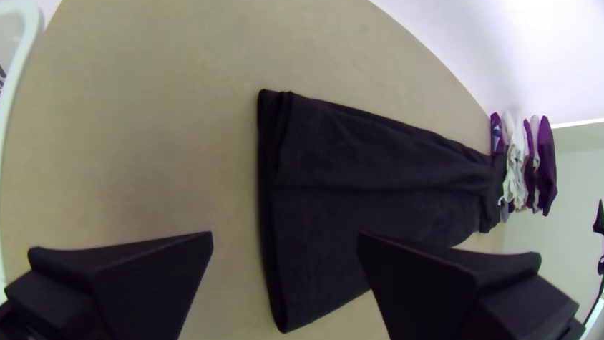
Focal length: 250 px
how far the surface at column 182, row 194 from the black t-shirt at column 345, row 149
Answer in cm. 13 cm or so.
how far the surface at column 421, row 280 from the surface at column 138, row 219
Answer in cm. 15 cm or so.
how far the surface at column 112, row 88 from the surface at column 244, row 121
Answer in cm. 10 cm or so.
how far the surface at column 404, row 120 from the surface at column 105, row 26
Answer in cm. 32 cm or so.
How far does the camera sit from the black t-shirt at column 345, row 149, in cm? Close to 21 cm.
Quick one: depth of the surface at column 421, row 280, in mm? 62 mm, roughly.
